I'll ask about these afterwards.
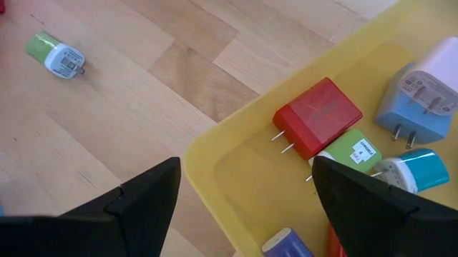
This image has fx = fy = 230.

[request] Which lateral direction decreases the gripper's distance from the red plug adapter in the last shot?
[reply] right
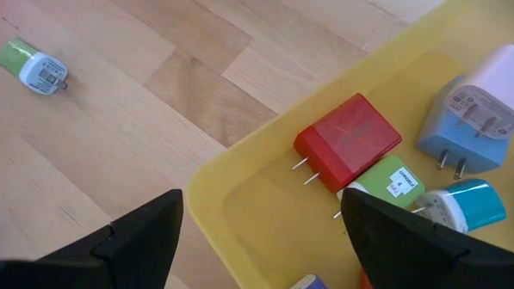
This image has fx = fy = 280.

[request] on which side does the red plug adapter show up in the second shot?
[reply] right
